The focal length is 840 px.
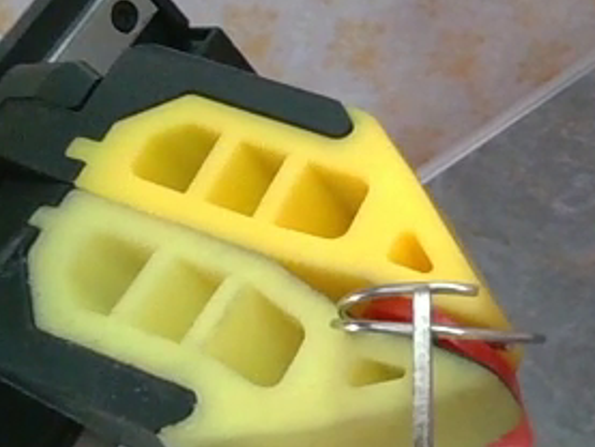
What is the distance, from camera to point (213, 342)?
10.5cm

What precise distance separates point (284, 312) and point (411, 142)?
0.680 m

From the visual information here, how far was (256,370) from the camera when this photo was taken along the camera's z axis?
0.108 metres

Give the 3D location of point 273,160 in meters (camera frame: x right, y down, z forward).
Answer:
(-0.003, -0.009, 0.119)

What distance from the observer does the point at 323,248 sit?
0.108 m

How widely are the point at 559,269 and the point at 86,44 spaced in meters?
0.461

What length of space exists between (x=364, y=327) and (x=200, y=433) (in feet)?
0.074

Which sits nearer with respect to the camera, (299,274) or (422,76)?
(299,274)

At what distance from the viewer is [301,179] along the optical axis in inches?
4.53

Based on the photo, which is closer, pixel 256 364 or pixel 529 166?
pixel 256 364

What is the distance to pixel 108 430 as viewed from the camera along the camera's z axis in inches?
4.69

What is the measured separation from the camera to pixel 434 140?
0.778 meters

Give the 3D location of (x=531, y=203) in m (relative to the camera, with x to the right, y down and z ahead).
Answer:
(0.176, -0.015, 0.614)

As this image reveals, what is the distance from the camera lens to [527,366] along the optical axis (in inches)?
20.60

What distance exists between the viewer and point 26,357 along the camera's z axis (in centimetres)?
11.0

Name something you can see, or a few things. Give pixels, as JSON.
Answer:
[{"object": "keyring", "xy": [422, 306]}, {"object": "red key", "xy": [514, 441]}]

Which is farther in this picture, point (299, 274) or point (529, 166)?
point (529, 166)

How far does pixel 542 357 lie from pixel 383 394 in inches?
17.86
